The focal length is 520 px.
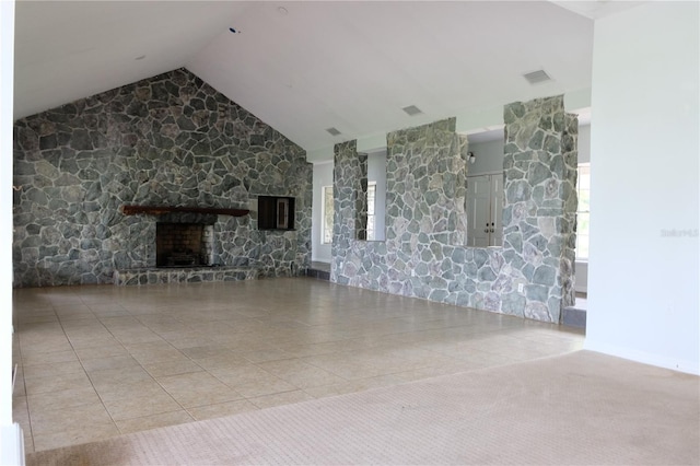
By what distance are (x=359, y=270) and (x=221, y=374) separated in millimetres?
5995

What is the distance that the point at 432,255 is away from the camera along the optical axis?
320 inches

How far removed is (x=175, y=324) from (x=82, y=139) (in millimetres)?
5107

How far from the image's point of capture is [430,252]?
26.8 ft

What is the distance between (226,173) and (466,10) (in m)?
6.40

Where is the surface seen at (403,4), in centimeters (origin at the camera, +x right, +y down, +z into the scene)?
(61, -260, 588)

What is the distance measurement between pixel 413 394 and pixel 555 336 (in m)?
2.88

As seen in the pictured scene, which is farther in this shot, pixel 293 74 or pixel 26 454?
pixel 293 74

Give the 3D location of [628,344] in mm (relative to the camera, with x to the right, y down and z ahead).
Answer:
(2282, 910, 4223)

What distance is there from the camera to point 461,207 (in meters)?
7.78

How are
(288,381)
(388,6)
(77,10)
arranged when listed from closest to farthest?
(288,381)
(77,10)
(388,6)

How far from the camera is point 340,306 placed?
287 inches

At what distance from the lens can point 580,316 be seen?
20.1 feet

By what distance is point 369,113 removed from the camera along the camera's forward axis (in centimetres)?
877

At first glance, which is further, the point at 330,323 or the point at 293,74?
the point at 293,74

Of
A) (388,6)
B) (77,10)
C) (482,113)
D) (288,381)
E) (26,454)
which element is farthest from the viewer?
(482,113)

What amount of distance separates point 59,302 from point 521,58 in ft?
22.4

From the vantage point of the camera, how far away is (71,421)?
9.67ft

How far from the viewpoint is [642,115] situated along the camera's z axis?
416cm

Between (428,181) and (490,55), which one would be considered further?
(428,181)

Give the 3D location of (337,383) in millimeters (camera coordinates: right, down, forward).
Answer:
(-91, 1082, 3707)

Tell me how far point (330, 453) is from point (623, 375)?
2451 mm

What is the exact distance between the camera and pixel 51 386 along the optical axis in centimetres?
359
